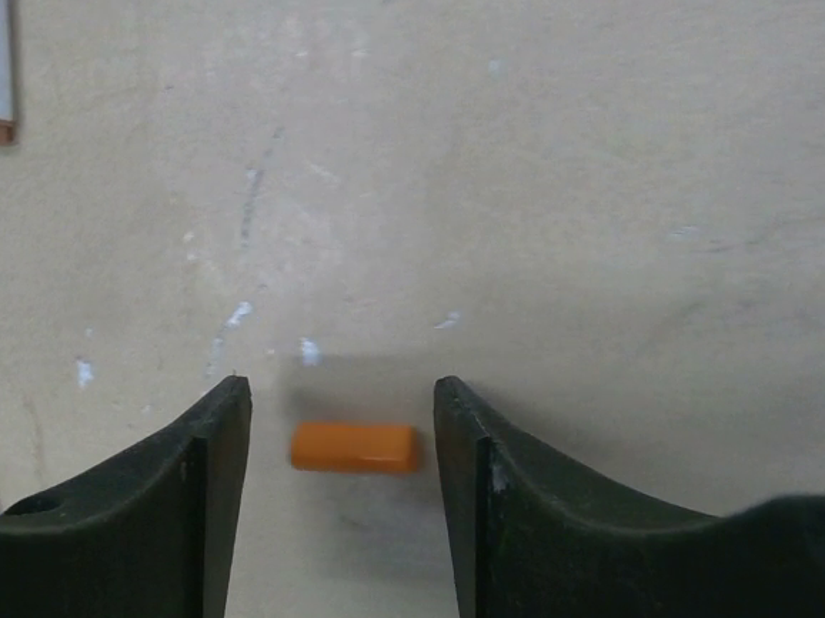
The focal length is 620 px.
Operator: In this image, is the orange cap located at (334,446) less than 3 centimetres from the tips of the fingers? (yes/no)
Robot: Yes
